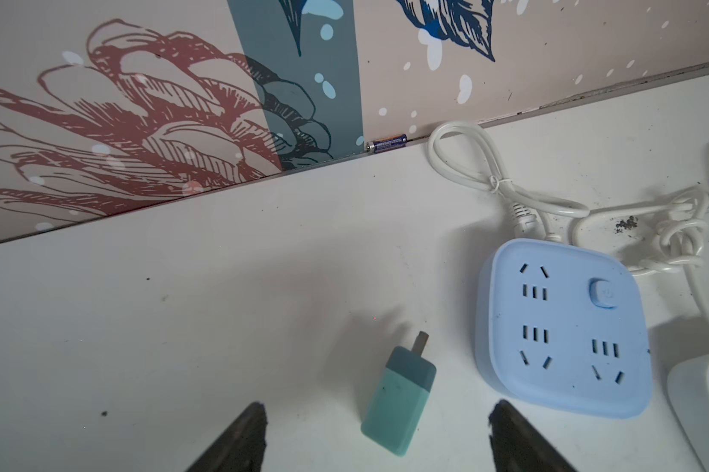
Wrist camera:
The end effector points straight at the battery at (x=386, y=143) after shifting 1.4 centimeters right and 4.4 centimeters up.
The TCP must translate sideways to align with the blue socket cube at (x=564, y=328), by 11.7 centimeters right.
The lateral move that lines the hand up with the teal plug at (x=398, y=400) is 1.3 centimeters right.
